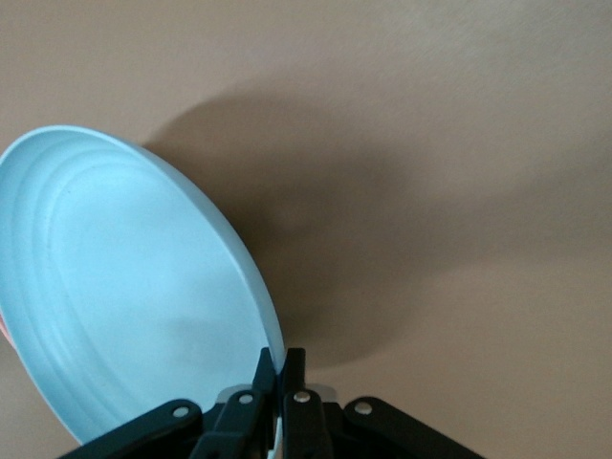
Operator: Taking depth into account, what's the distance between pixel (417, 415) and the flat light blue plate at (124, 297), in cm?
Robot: 20.0 cm
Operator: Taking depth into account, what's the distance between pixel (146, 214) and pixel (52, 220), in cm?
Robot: 5.7 cm
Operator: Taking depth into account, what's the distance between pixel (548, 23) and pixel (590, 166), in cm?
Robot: 7.1 cm
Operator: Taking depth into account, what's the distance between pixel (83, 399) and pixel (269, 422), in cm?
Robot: 14.4 cm
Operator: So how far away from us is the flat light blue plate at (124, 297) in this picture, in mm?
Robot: 191 mm
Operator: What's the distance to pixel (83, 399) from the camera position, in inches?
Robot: 8.2 in
